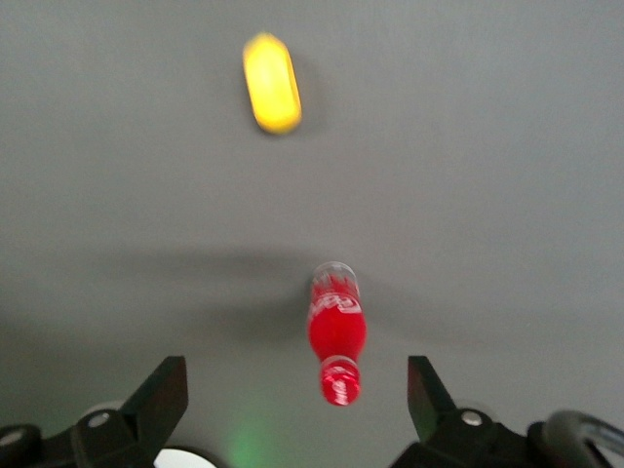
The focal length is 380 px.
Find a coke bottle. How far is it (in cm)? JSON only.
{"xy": [336, 327], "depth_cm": 27.8}
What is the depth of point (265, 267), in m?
0.42
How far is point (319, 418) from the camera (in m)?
0.47
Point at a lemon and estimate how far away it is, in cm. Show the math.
Pixel: (271, 82)
Opposite edges: (246, 89), (296, 78)
Size in pixels = sqrt((296 - 246)^2 + (89 - 78)^2) = 51 px
Real size: about 4.4 cm
Depth = focal length * real size / size in pixels = 380 * 4.4 / 51 = 32.8 cm
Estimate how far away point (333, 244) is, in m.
0.41
